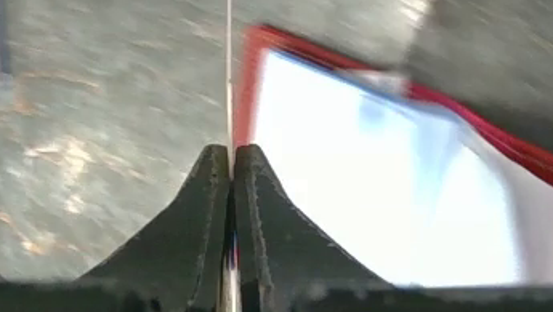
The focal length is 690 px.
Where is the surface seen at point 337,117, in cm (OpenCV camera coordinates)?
(2.0, -1.3, 22.8)

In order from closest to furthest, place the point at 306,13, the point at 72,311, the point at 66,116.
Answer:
1. the point at 72,311
2. the point at 306,13
3. the point at 66,116

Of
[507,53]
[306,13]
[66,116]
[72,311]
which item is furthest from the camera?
[66,116]

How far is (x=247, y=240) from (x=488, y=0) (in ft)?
0.42

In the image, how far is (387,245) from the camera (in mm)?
230

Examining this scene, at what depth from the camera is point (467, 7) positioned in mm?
197

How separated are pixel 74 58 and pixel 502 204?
0.666ft

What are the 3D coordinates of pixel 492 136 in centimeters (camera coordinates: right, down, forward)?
(6.3, -0.6, 20.5)

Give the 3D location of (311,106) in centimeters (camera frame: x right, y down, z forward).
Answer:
(1.2, -1.7, 23.5)

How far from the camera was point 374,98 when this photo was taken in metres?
0.22

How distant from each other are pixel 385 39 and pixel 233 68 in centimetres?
6.6

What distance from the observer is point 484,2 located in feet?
0.64

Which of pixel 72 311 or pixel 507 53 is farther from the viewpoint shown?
pixel 507 53

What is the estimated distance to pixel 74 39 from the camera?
311 millimetres

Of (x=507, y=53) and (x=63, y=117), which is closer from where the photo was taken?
(x=507, y=53)

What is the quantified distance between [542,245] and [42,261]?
11.30 inches

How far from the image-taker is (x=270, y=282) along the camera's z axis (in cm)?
8.0

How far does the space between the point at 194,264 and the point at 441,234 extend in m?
0.14

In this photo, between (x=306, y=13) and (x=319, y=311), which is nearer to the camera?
(x=319, y=311)

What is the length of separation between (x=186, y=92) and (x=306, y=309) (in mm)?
248

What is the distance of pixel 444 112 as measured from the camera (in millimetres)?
207

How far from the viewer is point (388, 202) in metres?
0.22

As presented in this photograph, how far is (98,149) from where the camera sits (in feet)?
1.08
